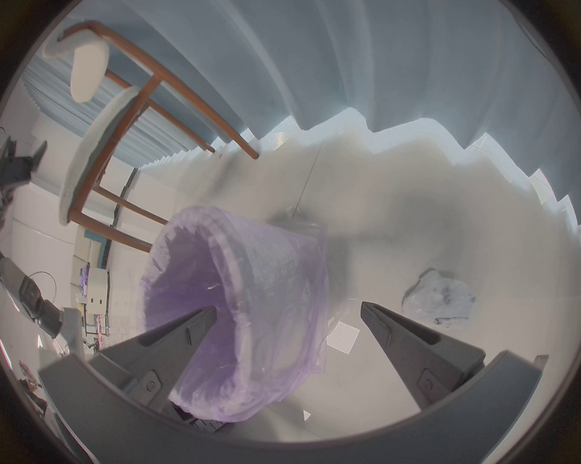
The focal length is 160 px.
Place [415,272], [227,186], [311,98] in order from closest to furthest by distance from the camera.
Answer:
1. [415,272]
2. [311,98]
3. [227,186]

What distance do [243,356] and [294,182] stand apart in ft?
1.28

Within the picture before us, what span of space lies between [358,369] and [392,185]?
37.8 cm

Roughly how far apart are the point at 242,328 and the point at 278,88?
1.424 ft

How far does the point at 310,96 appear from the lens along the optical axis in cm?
30.1

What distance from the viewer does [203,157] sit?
0.70 metres

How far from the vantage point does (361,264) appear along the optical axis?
284 mm

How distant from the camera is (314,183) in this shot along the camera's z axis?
1.253 feet

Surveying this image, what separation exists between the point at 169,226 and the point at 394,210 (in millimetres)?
389

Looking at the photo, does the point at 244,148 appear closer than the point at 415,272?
No

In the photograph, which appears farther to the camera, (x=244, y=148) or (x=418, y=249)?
(x=244, y=148)

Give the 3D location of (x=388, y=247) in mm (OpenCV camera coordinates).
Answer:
(193, 30, 270)

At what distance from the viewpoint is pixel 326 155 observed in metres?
0.39

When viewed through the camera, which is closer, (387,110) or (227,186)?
(387,110)

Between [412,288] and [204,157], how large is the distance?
3.116 ft

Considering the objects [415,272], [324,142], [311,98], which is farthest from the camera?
[324,142]

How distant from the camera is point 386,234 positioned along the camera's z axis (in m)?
0.28

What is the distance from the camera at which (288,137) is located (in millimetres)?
462

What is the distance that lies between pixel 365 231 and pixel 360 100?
301 mm

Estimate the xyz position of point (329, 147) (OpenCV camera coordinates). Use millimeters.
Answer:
(112, -234, 392)

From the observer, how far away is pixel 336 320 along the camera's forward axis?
0.888ft

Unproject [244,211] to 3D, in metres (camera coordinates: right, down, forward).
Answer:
(-0.130, -0.058, 0.440)

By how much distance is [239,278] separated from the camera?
104 mm
